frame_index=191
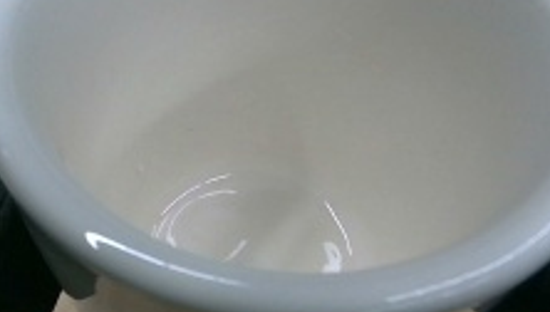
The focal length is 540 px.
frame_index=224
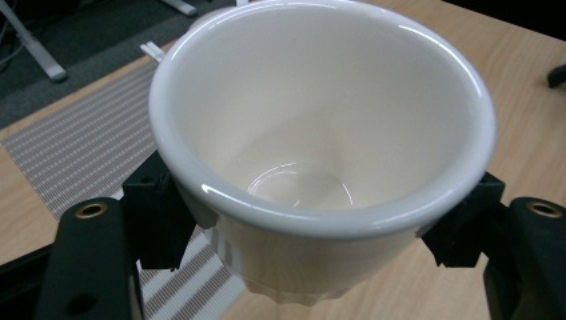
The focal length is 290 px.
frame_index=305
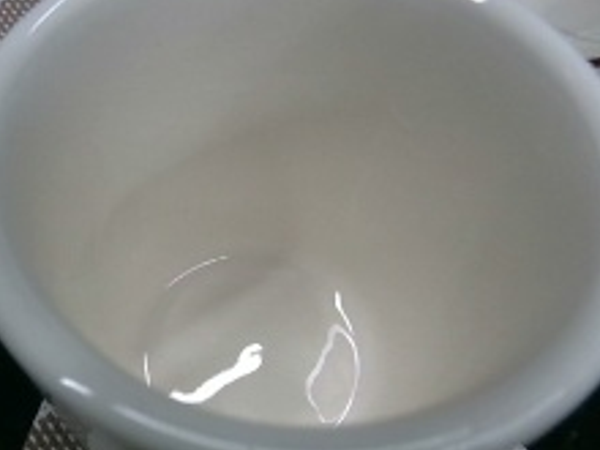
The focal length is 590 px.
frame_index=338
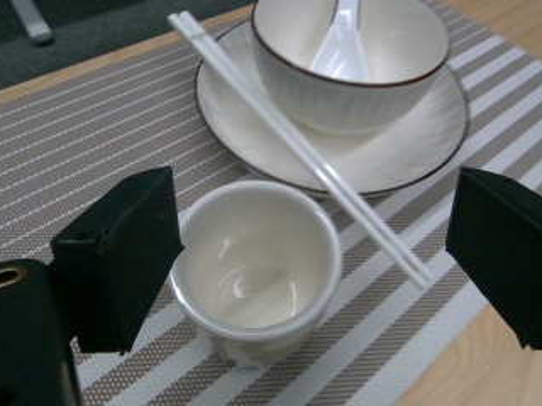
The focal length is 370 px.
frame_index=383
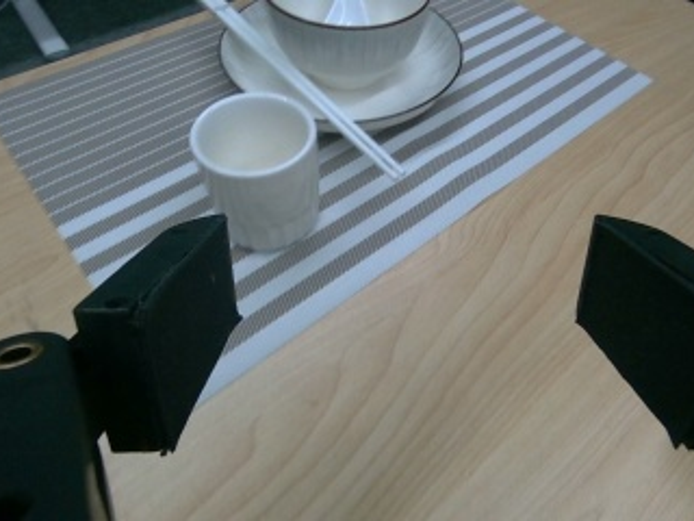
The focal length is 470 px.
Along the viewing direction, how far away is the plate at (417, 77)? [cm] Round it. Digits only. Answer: 37
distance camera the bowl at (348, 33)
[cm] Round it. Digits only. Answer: 29
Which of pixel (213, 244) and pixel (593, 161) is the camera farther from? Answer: pixel (593, 161)
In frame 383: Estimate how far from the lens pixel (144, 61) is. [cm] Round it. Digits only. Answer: 39
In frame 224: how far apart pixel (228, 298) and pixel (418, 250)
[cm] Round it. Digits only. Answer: 16
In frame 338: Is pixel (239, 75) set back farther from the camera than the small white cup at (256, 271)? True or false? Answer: True
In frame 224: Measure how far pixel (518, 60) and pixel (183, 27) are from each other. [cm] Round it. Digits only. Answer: 156
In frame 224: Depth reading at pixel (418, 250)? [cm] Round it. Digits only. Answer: 24
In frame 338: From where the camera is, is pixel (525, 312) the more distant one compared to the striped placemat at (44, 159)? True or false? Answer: False
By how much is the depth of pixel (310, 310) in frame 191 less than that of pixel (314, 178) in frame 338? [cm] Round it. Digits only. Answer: 17
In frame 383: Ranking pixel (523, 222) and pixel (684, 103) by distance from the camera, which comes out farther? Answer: pixel (684, 103)
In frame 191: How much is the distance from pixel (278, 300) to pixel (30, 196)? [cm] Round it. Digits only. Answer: 3
